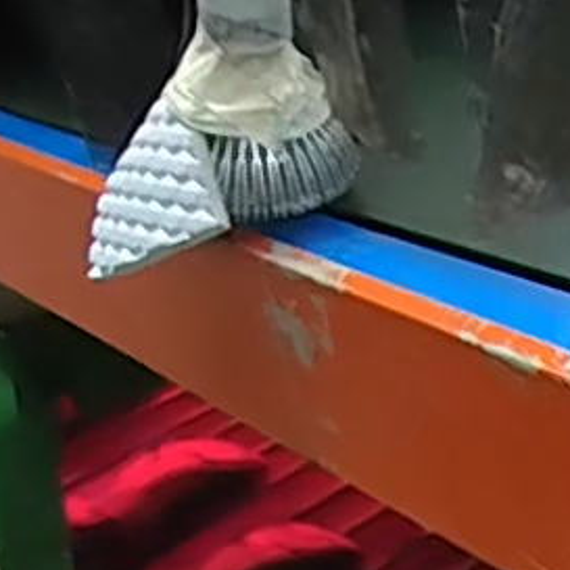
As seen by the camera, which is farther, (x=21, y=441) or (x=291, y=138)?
(x=21, y=441)

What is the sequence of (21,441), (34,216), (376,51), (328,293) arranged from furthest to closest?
(21,441)
(34,216)
(328,293)
(376,51)

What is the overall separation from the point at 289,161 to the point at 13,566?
0.61 m

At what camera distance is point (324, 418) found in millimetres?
530

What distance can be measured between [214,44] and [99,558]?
0.82 metres

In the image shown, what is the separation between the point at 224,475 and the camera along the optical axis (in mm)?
1283

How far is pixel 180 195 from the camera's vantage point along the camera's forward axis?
502 millimetres

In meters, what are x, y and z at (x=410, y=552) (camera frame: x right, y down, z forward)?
(0.123, 0.261, 1.212)

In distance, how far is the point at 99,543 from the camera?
1211 mm

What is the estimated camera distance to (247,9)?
1.564 feet

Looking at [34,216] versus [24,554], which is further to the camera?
[24,554]

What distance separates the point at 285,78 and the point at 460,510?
0.19 m

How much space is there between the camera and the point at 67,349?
935mm

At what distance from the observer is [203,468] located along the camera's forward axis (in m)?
1.28

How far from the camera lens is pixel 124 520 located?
1.23 meters

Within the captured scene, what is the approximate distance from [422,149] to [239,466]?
87.7 cm

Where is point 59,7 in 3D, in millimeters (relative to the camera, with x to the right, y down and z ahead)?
(-127, -156, 688)

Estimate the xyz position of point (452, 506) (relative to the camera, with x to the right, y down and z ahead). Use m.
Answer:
(0.069, 0.091, 0.506)

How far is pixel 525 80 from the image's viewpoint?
0.957 ft

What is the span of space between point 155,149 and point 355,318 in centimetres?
11.0

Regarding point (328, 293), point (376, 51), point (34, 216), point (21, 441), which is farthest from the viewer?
point (21, 441)

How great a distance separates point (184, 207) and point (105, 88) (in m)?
0.26

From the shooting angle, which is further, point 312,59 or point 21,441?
point 21,441
